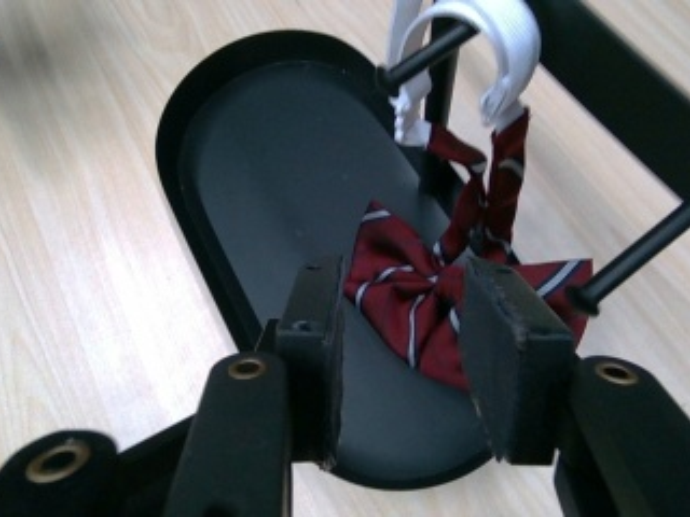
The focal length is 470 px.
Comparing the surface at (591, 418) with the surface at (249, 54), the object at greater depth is the surface at (249, 54).
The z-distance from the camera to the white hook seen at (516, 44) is 11.1 cm.
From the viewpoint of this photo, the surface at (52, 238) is 31.8 cm away.
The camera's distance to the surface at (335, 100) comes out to 32.6 cm.
